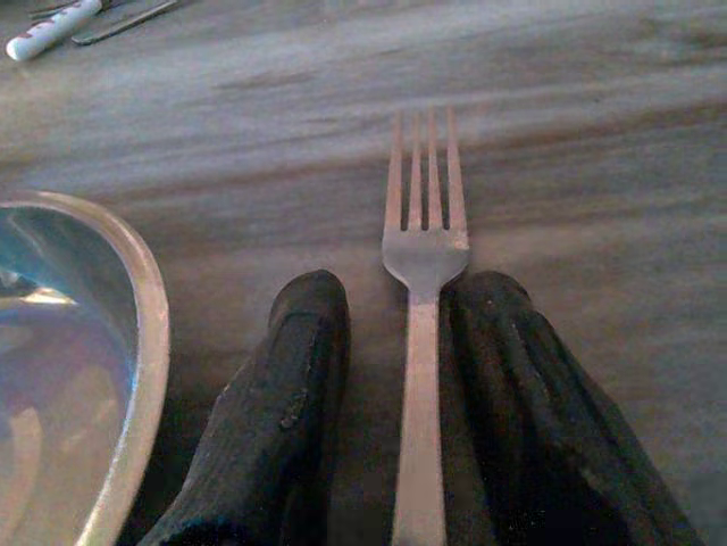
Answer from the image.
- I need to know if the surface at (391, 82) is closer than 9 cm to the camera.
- No.
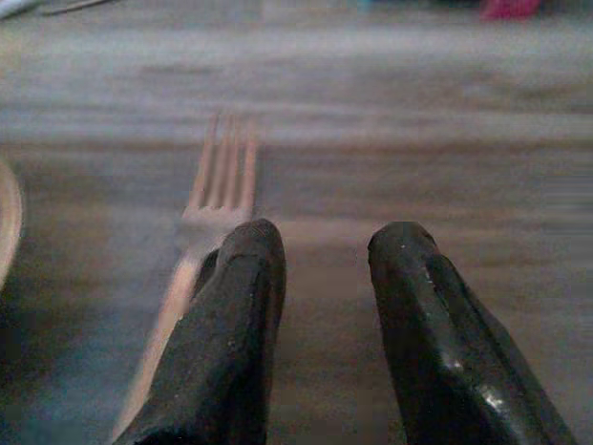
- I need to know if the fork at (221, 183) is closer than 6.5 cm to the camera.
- No.
